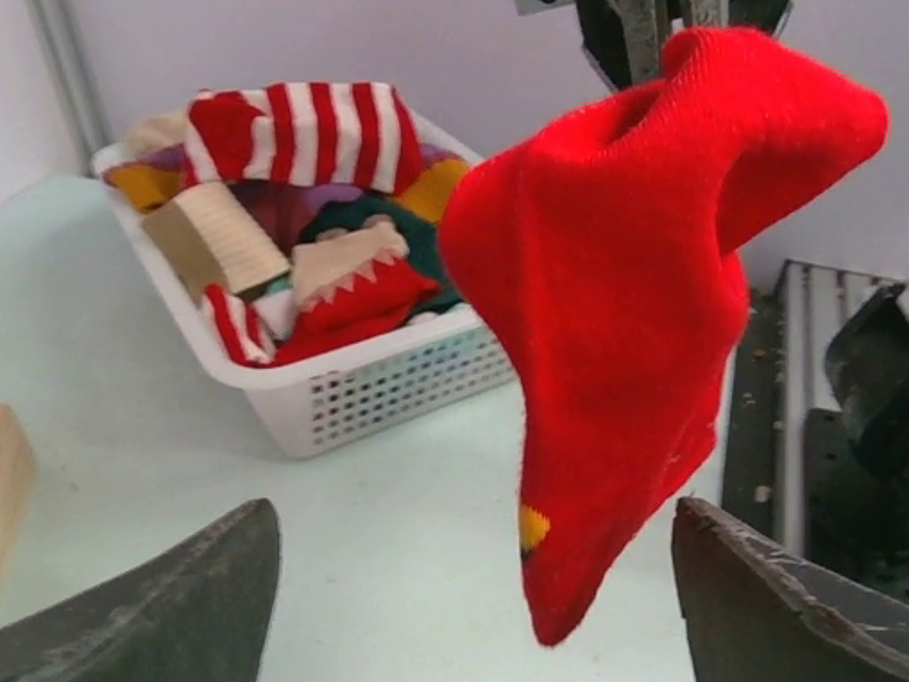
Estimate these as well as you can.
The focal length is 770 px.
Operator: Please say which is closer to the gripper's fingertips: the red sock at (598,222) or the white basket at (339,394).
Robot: the red sock
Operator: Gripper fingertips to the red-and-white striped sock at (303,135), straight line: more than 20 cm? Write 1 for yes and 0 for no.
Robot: 1
